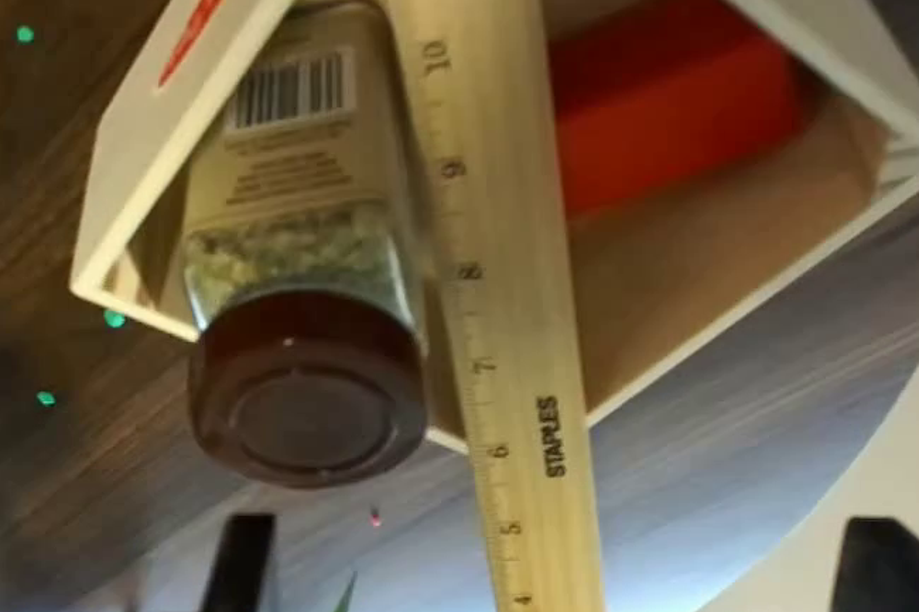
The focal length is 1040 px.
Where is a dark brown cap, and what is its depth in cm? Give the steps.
Pixel: (303, 366)
Edges: (188, 389), (423, 389)
Apparent span = 423 - 188 = 235 px
Real span: about 4.1 cm
Depth = focal length * real span / apparent span = 1040 * 4.1 / 235 = 18.1 cm
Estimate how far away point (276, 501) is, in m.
0.411
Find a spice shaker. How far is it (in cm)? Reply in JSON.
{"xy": [303, 246], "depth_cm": 18.8}
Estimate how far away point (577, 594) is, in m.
0.262
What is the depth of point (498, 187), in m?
0.227
